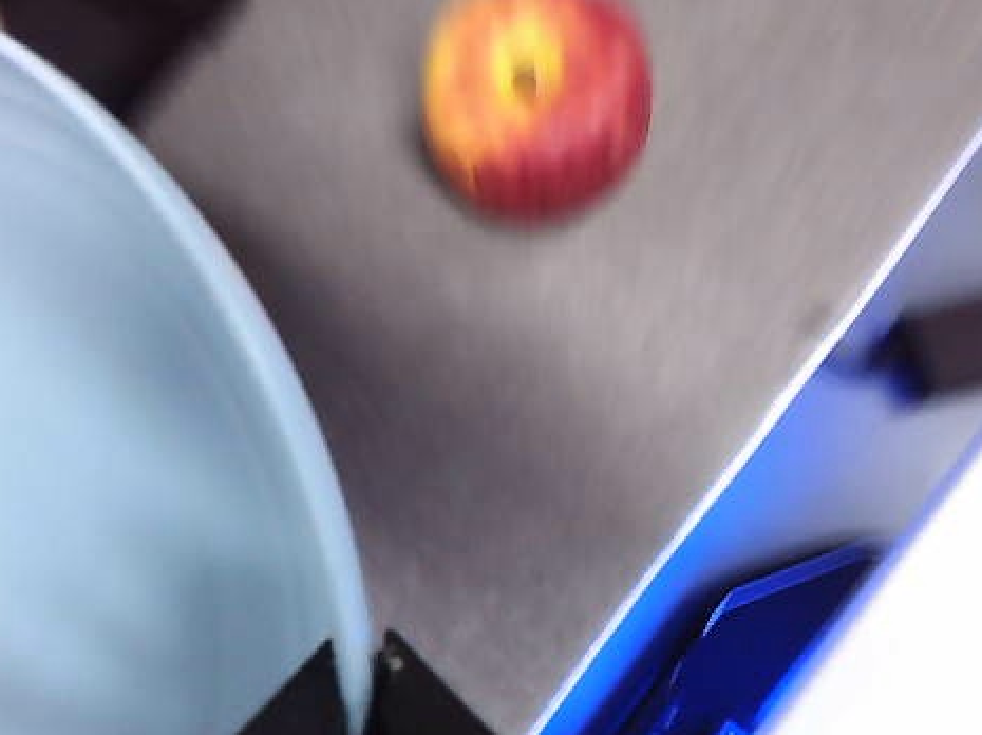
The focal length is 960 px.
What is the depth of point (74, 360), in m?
0.163
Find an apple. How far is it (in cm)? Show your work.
Pixel: (539, 58)
Opposite edges: (423, 95), (649, 95)
Apparent size = 649 - 423 = 226 px
True size ≈ 7.0 cm
Depth = focal length * true size / apparent size = 960 * 7.0 / 226 = 29.7 cm
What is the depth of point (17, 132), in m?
0.149
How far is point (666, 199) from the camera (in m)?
0.334
